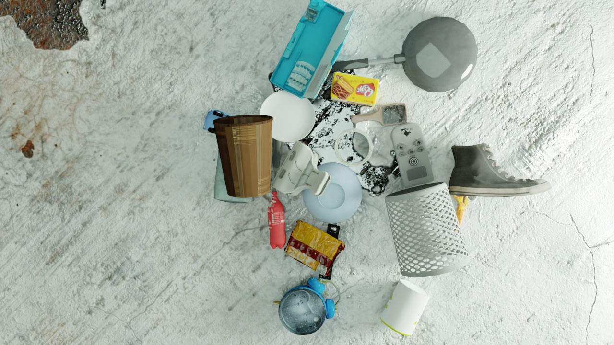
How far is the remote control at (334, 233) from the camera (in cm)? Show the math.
Edge pixels: (334, 223), (325, 279)
True size across the view ≈ 14.0 cm
Apparent size = √((334 - 325)² + (279 - 223)²) = 57 px
Focal length ≈ 440 px
Distance = focal length × true size / apparent size = 440 × 14.0 / 57 = 108.1 cm
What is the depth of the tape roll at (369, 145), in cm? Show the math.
Edge pixels: (334, 147), (373, 147)
True size across the view ≈ 9.5 cm
Apparent size = 373 - 334 = 39 px
Distance = focal length × true size / apparent size = 440 × 9.5 / 39 = 107.2 cm
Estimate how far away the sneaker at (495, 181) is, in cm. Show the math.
Edge pixels: (448, 186), (550, 186)
True size across the view ≈ 23.6 cm
Apparent size = 550 - 448 = 102 px
Distance = focal length × true size / apparent size = 440 × 23.6 / 102 = 101.8 cm
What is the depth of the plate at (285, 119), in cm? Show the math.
Edge pixels: (259, 114), (315, 114)
True size across the view ≈ 13.5 cm
Apparent size = 315 - 259 = 56 px
Distance = focal length × true size / apparent size = 440 × 13.5 / 56 = 106.1 cm
